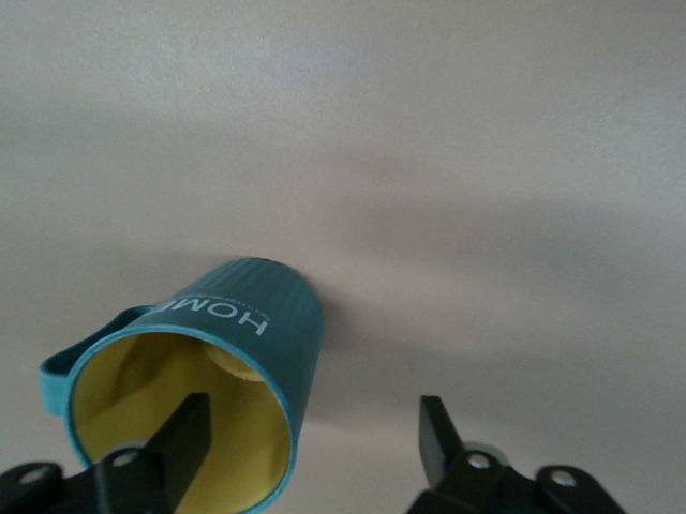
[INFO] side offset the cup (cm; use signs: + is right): -2.5
